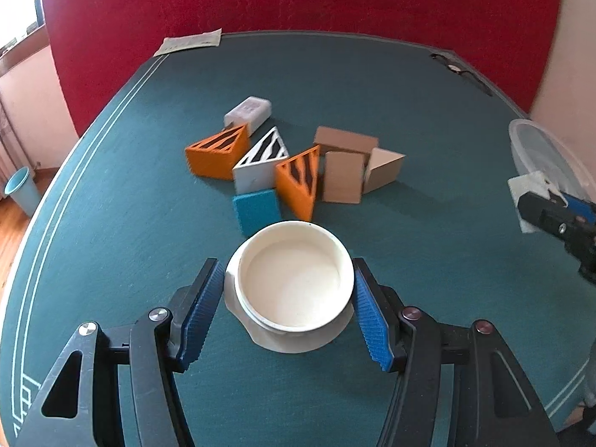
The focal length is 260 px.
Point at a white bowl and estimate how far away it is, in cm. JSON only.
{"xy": [293, 282], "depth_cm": 11.0}
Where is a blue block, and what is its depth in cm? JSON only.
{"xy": [256, 209], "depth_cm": 17.6}
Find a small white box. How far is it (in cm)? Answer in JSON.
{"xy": [254, 110], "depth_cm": 24.3}
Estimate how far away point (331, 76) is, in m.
0.351
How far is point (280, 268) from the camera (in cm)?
11.3
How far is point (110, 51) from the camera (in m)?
0.514
